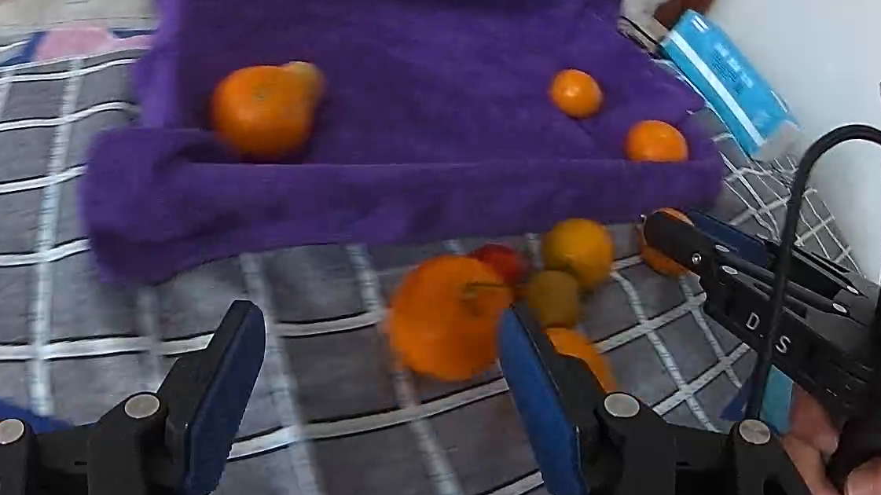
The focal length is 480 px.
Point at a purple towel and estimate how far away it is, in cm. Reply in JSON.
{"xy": [439, 133], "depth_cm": 25.0}
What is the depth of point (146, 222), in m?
0.141
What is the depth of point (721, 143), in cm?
34.1
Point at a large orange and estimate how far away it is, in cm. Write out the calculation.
Pixel: (444, 313)
Edges: (430, 375), (464, 256)
Apparent size = √((464 - 430)² + (375 - 256)²) = 124 px
True size ≈ 4.1 cm
Distance = focal length · true size / apparent size = 480 · 4.1 / 124 = 15.9 cm
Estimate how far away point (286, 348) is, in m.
0.153
